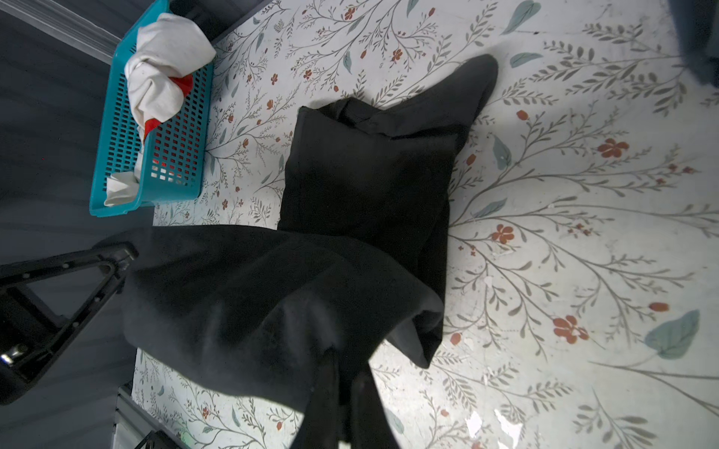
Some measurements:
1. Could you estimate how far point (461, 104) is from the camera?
Close to 22.5 cm.
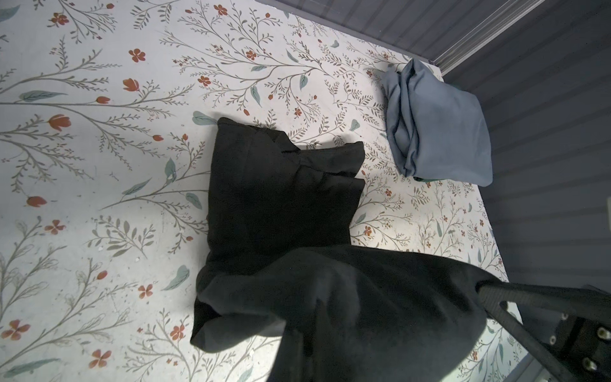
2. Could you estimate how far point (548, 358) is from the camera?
Close to 15.1 cm.
